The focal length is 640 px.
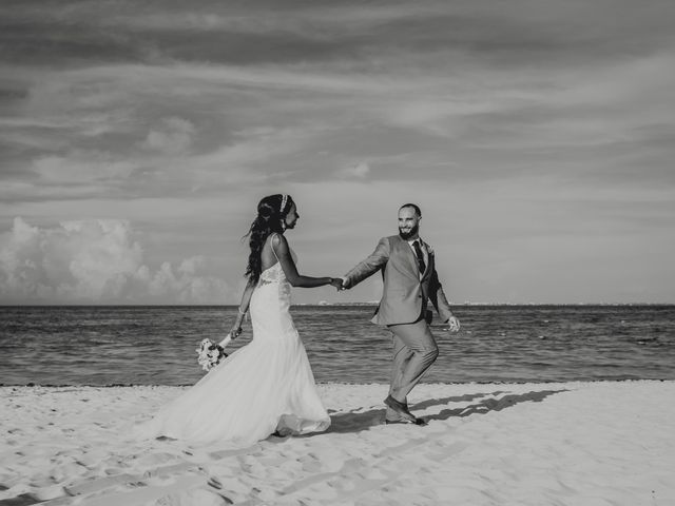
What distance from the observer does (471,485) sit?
516cm

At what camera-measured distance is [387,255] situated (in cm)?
743

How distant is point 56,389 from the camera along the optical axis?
1345 cm

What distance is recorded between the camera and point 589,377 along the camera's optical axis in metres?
18.5

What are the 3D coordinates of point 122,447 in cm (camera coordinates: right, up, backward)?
(-209, -189, -620)

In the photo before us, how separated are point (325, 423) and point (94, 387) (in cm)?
938

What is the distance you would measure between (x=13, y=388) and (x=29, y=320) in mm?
69826

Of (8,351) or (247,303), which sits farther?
(8,351)

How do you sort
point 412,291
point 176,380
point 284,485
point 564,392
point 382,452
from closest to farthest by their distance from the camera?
1. point 284,485
2. point 382,452
3. point 412,291
4. point 564,392
5. point 176,380

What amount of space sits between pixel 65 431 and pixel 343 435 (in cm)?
318

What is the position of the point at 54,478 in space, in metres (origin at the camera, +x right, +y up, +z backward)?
(-2.26, -1.80, -5.09)

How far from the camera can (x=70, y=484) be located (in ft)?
16.0

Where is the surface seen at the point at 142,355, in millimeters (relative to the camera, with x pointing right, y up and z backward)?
(-7909, -4179, -25859)

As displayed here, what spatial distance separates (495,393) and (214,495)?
312 inches

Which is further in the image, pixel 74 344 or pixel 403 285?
pixel 74 344

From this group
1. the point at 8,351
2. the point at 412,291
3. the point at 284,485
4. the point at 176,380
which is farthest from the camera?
the point at 8,351

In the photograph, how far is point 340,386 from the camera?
13625mm

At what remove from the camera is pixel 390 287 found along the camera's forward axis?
24.2 feet

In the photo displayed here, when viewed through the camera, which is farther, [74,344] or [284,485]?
[74,344]

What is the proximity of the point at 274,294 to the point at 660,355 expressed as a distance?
83.0 feet

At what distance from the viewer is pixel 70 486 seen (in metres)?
4.82

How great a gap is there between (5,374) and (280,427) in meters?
16.2

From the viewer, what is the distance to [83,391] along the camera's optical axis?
1275 centimetres
